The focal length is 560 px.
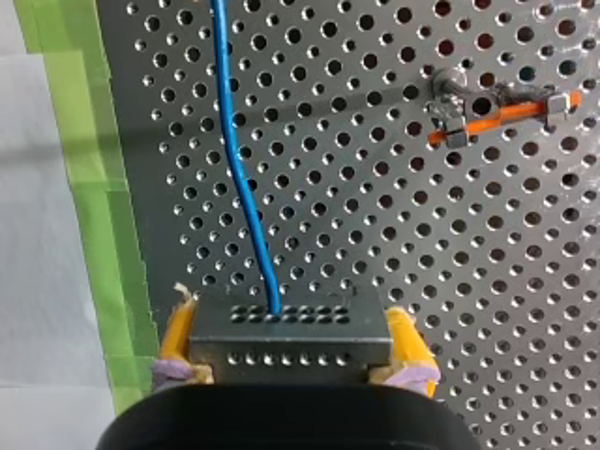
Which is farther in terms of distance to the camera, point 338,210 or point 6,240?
point 6,240

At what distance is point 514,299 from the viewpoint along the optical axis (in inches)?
13.70

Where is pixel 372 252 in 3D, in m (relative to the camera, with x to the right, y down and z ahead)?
(0.045, 0.017, 0.352)

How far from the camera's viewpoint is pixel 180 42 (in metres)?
0.33

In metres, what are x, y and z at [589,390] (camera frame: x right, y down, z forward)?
(0.179, 0.103, 0.353)

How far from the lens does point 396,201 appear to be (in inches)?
13.25

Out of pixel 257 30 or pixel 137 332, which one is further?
pixel 137 332

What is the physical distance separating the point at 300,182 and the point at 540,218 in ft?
0.46

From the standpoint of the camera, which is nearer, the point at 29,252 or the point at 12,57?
the point at 12,57

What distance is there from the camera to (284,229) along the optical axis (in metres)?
0.35

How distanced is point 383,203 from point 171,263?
0.471 feet

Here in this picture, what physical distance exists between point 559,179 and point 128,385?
1.037 ft

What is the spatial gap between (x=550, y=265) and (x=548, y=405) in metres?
0.09

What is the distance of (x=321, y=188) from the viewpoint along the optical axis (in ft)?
1.12

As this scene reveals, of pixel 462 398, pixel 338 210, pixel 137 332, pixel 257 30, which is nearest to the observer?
pixel 257 30

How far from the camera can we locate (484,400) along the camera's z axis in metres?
0.36

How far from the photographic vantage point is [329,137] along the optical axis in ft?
1.09

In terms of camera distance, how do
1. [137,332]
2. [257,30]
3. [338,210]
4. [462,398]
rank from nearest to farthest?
[257,30], [338,210], [462,398], [137,332]

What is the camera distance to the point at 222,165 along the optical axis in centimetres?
34.6

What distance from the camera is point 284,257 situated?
1.173 ft

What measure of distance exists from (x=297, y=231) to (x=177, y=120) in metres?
0.10

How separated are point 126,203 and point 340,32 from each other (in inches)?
6.70

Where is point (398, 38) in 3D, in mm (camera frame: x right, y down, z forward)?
(53, -101, 312)
